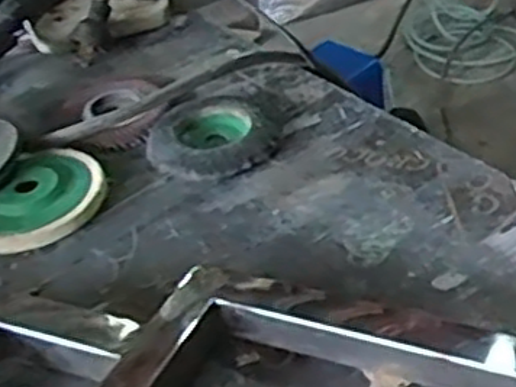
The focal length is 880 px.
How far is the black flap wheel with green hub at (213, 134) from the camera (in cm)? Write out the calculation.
Opposite edges: (145, 156), (278, 123)
Physical size ≈ 9.7 cm
Size in the image = √((278 - 145)² + (156 - 123)²) = 137 px
Distance from the camera = focal length · physical size / size in the image = 880 · 9.7 / 137 = 62.3 cm
